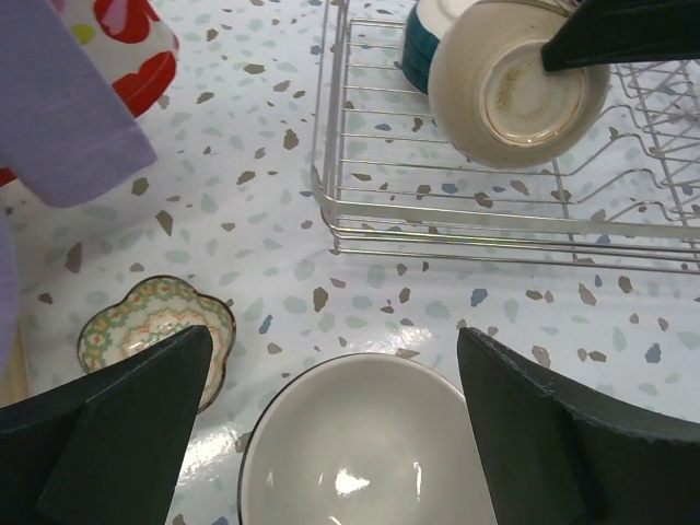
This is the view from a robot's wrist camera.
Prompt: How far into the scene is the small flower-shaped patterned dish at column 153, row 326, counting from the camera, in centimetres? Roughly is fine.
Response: Looks like 31 centimetres.

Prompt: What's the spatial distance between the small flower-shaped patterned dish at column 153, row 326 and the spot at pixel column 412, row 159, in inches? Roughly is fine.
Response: 10 inches or so.

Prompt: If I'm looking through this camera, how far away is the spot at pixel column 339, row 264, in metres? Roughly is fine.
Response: 0.35 metres.

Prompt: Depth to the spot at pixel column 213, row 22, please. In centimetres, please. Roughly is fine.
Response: Depth: 47 centimetres.

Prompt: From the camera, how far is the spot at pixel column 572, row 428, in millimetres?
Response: Roughly 73 millimetres.

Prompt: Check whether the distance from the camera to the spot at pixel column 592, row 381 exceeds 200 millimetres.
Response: Yes.

